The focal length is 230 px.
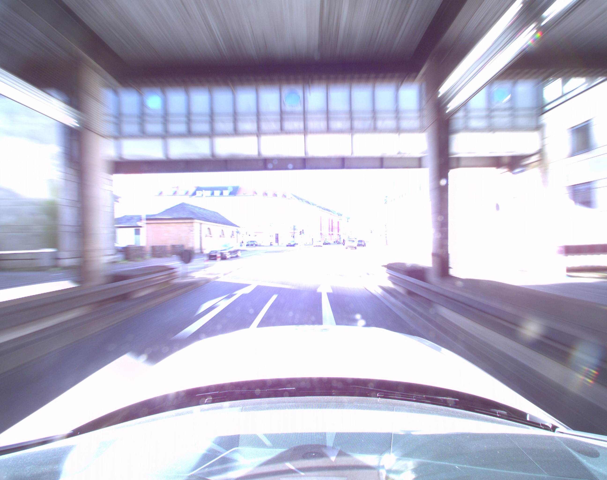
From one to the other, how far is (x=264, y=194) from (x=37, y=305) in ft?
231

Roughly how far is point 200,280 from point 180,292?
5.05 feet

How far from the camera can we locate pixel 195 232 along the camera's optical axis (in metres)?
23.6

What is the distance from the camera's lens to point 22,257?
11200 mm

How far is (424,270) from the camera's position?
507cm

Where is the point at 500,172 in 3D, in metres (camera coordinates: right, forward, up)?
(11.93, 14.09, 4.06)

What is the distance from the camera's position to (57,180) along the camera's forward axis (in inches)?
441

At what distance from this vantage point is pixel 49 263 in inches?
430

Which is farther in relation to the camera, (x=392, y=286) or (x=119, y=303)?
(x=392, y=286)

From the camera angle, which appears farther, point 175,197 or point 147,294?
point 175,197

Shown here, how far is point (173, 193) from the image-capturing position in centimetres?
6976

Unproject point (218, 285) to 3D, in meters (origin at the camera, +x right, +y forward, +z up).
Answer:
(-3.12, 7.93, -1.61)

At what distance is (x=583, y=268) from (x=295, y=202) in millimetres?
70899

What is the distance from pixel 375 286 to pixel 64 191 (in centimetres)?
1540

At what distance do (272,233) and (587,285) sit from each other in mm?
68482

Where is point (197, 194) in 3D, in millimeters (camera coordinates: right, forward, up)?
(-33571, 68860, 13145)

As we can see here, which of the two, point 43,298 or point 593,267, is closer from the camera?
point 43,298

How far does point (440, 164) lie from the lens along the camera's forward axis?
4868 mm

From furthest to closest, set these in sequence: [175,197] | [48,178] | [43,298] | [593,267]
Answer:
1. [175,197]
2. [48,178]
3. [593,267]
4. [43,298]

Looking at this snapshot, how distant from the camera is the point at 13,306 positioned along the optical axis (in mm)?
3283

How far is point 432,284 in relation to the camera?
14.0 ft

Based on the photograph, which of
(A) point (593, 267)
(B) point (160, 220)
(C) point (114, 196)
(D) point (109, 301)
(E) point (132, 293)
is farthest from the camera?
(B) point (160, 220)

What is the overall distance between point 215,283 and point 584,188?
1824 cm
